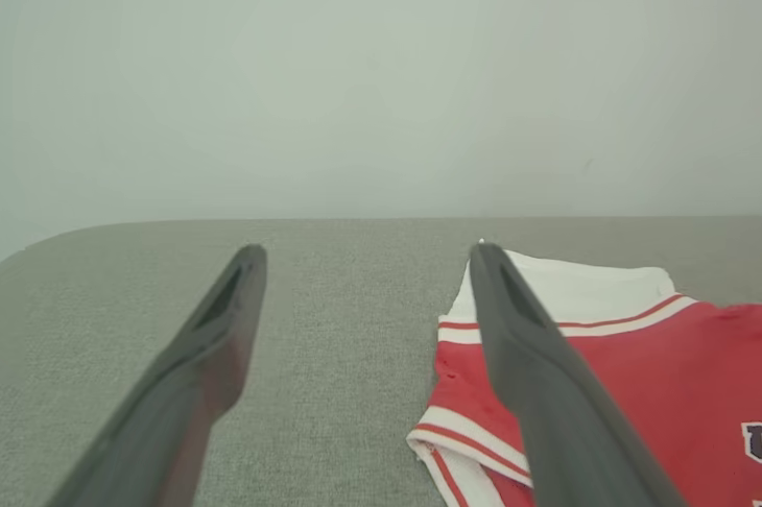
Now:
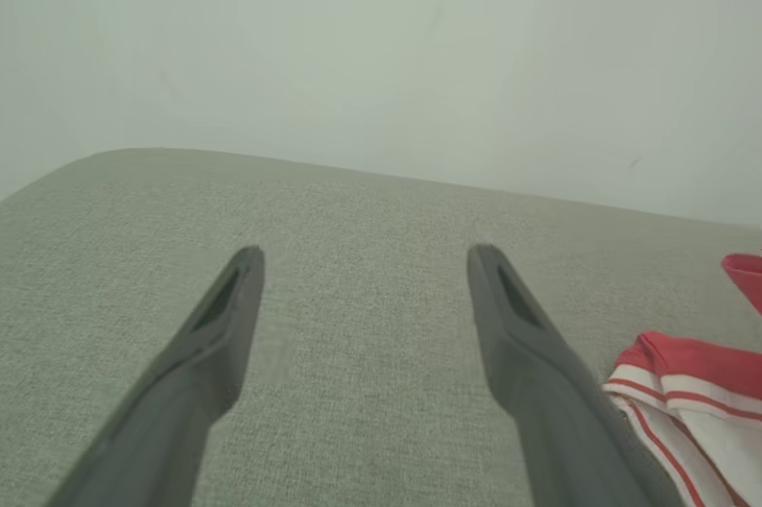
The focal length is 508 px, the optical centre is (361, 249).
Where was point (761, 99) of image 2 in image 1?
[698, 78]
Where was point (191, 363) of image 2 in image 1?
on the gripper
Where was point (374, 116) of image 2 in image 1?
[323, 152]
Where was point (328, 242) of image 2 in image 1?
[292, 300]
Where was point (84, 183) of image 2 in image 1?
[27, 274]
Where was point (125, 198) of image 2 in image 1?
[73, 286]
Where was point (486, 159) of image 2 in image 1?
[443, 177]
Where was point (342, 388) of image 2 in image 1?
[327, 468]
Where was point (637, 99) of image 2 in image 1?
[579, 96]
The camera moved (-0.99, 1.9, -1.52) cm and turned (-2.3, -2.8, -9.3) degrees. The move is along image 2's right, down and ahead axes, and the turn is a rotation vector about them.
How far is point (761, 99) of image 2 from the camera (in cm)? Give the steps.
In image 1: (698, 78)
Lens distortion: too large to triangulate
Estimated depth ≈ 57.3 cm
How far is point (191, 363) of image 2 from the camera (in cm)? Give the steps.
In image 1: it moves with the camera, so can't triangulate
Estimated depth ≈ 8.0 cm
